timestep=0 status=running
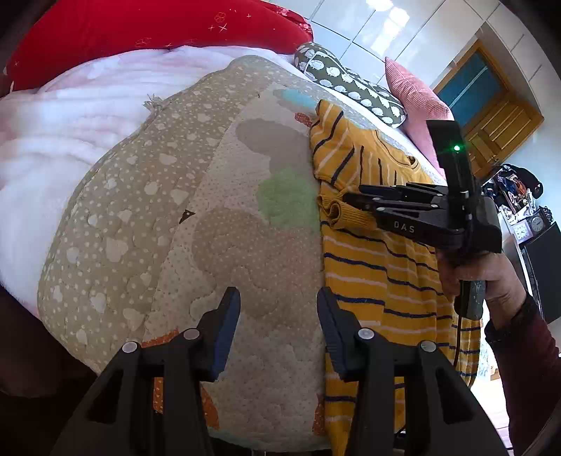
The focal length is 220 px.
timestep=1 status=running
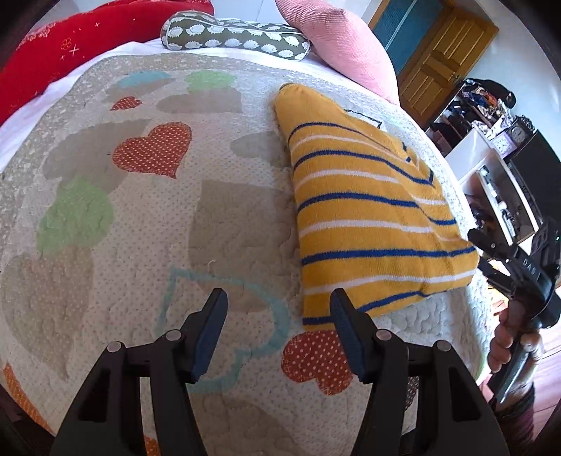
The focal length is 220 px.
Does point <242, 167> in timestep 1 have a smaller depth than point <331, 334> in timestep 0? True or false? False
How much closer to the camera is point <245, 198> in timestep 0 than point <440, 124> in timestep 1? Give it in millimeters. 1314
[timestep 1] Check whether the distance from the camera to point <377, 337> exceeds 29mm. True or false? True
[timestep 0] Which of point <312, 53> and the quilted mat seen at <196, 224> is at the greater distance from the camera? point <312, 53>
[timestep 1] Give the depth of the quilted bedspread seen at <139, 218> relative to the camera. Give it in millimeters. 153
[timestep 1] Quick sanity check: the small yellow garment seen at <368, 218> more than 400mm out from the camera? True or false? False
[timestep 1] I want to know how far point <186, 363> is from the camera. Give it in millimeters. 63
